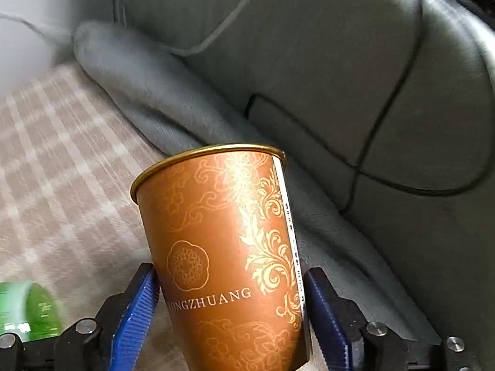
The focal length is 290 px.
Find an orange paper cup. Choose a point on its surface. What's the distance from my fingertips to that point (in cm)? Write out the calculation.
Where the fingertips would meet: pixel (231, 277), depth ≈ 12.9 cm
Orange paper cup: pixel (231, 272), depth ≈ 8.6 cm
Ahead = object depth - fingertip depth = 8.6 - 12.9 = -4.3 cm
Right of the fingertips ≈ 0.0 cm
Down from the fingertips ≈ -1.4 cm
Distance = sqrt(ahead^2 + right^2 + down^2) = sqrt((-4.3)^2 + 0.0^2 + (-1.4)^2) = 4.5 cm
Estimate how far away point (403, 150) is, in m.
0.13
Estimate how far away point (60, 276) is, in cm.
18.4
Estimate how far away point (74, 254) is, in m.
0.19
